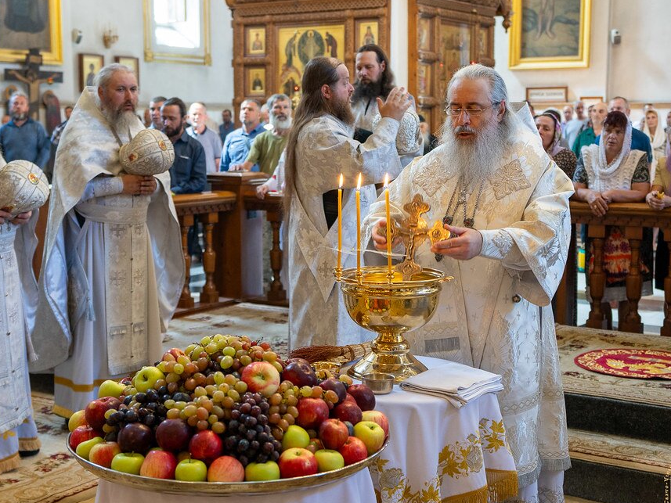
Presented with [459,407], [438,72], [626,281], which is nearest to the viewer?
[459,407]

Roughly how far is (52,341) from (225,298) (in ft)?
8.21

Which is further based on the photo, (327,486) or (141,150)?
(141,150)

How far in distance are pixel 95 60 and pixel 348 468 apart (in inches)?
597

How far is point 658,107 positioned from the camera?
17.8m

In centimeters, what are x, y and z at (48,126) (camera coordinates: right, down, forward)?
(-466, -204, 1530)

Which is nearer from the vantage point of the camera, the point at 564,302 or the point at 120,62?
the point at 564,302

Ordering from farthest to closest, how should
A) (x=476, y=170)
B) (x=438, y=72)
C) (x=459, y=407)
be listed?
(x=438, y=72), (x=476, y=170), (x=459, y=407)

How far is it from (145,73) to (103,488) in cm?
1579

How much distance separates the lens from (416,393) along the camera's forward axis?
2.69m

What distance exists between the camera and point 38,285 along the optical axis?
514cm

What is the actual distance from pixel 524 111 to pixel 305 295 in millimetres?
1675

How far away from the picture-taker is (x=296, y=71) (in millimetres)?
11632

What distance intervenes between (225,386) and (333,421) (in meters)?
0.27

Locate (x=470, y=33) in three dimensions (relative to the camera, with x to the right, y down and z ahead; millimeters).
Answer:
(1713, -2780, 12060)

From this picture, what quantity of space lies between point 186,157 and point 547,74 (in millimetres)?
12552

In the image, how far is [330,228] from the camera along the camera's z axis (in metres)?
4.64

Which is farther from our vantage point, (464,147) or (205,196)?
(205,196)

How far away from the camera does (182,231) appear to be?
6725 mm

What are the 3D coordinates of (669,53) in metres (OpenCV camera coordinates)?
(6.24, -3.70, 17.75)

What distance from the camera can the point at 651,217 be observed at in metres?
5.88

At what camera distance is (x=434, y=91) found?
37.2 ft

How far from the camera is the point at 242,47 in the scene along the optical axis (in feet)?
39.3
